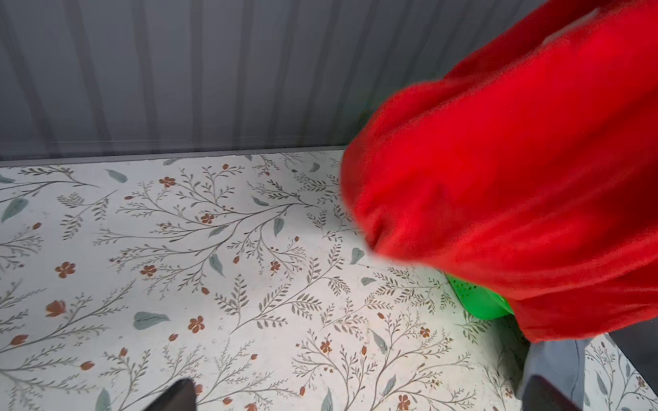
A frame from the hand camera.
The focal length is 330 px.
- Tell me the distance from the viewpoint to point (x=406, y=347).
- The estimated depth of point (x=406, y=347) from the camera is 0.410 m.
- If I drew a straight line from point (x=406, y=347) to point (x=412, y=7), how long would it be?
- Point (x=406, y=347) and point (x=412, y=7) are 0.449 m apart.
- What distance separates point (x=179, y=243) from the camera?
- The z-distance from the camera to point (x=179, y=243) is 0.417 m.
- If I'm looking through this camera, how far away is point (x=415, y=0)?
- Point (x=415, y=0) lies at roughly 0.474 m from the camera.
